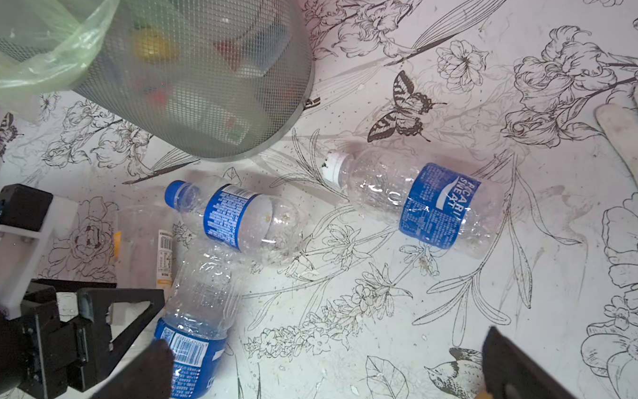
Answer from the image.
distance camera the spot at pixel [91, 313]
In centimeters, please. 25.7 centimeters.
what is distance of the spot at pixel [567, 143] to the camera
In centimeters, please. 30.0 centimeters.
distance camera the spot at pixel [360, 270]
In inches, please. 12.6 inches.
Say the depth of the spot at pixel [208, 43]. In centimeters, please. 23.2 centimeters.
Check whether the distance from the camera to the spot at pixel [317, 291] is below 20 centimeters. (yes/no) No.
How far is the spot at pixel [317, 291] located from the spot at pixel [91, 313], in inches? 7.3 inches.
